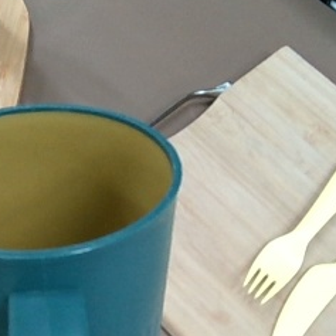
(1) Could you tell me how far apart point (251, 74) and point (181, 20) really are?
A: 3.4 inches
B: 1.6 inches
Solution: A
(2) If I drew a straight line from point (288, 30) to point (78, 178), how long would it be?
A: 28.5 inches
B: 14.6 inches
Solution: B
(3) Less than 10 inches from the camera: is that where point (251, 74) is?
A: Yes
B: No
Solution: B
(4) What's the depth to point (181, 20)?
A: 19.6 inches
B: 2.8 inches
C: 5.3 inches
D: 10.2 inches
Solution: A
(5) Estimate the camera's range to point (105, 281).
A: 11.8 inches
B: 5.4 inches
Solution: B
(6) Which one is closer up, point (78, 178) or point (285, 146)?
A: point (78, 178)
B: point (285, 146)
Solution: A
